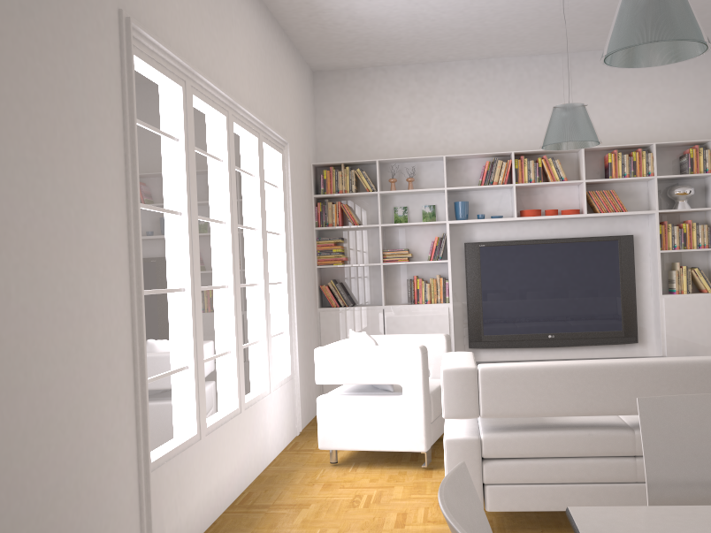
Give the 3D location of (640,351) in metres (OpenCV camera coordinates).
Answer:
(2.84, 0.85, 7.77)

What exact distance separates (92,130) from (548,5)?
15.1 ft

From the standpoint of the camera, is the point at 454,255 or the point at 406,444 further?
the point at 454,255

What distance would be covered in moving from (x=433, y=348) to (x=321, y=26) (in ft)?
9.65

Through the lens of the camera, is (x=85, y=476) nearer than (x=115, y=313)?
Yes

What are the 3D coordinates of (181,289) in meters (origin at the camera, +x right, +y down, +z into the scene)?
(-0.91, 0.12, 4.14)

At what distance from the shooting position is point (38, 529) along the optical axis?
8.43 feet

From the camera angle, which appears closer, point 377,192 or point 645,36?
point 645,36

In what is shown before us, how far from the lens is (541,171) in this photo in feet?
25.2

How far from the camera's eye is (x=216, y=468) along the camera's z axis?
444cm

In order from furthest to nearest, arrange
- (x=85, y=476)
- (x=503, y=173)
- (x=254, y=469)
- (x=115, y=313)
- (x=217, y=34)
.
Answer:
(x=503, y=173) > (x=254, y=469) > (x=217, y=34) > (x=115, y=313) > (x=85, y=476)

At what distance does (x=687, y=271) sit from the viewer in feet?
24.6

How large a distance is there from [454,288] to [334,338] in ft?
4.34

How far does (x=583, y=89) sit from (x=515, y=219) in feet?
5.11

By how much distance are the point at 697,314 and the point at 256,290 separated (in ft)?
14.2

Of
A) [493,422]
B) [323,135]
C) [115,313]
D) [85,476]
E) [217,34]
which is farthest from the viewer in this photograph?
[323,135]

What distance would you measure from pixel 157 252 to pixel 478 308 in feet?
15.2

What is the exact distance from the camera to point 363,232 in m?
8.12

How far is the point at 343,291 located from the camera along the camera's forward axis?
7905 millimetres

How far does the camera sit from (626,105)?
7883 mm

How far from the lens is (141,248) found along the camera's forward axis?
11.2ft

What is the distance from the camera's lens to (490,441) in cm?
391

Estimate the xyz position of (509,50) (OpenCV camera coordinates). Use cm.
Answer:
(154, -215, 780)
